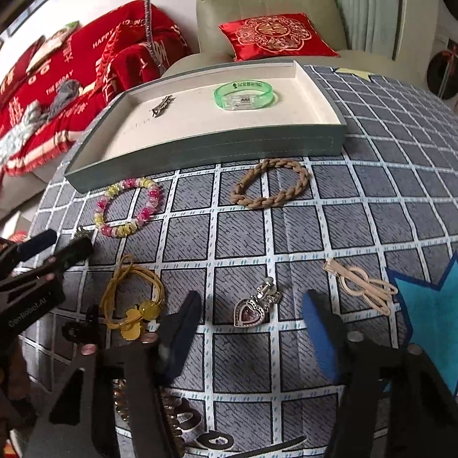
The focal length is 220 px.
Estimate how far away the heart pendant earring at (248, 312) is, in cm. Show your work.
Real size ≈ 3.4 cm
Edge pixels: (234, 326), (276, 288)
Size in the image = √((276 − 234)² + (326 − 288)²) = 57 px
Distance from the camera = focal length × real size / size in the image = 220 × 3.4 / 57 = 13.1 cm
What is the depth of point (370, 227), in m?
0.144
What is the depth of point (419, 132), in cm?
20.1
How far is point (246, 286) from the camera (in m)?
0.134
